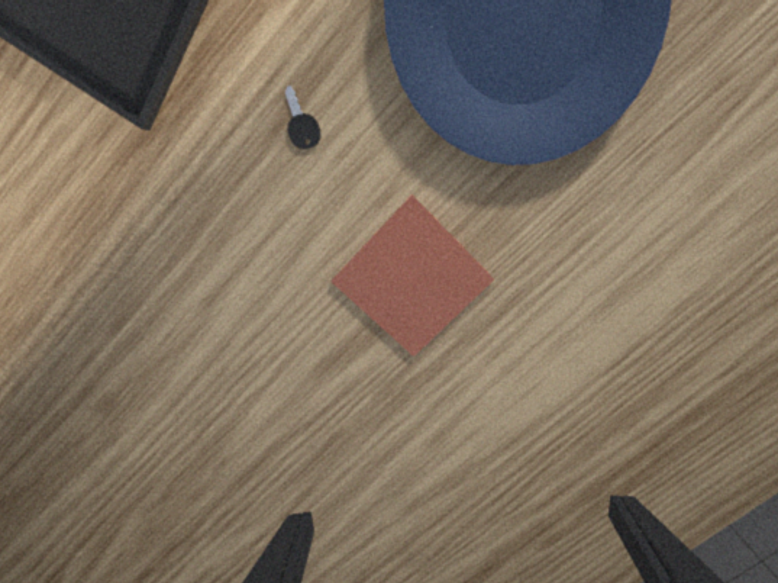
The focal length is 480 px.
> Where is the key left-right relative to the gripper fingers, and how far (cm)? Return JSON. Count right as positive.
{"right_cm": -9.2}
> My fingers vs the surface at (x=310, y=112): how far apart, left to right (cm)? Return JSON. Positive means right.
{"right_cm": -8.6}
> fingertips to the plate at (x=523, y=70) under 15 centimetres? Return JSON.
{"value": false}
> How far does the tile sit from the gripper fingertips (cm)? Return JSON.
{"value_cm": 29.7}
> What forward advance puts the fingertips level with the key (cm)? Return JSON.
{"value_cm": 30.0}
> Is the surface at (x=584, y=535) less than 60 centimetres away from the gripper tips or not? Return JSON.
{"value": true}
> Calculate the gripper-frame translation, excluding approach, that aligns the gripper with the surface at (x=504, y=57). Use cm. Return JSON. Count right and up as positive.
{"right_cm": 5.6, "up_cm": 14.7}
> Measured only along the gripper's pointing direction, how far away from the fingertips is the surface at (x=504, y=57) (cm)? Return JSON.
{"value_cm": 30.1}
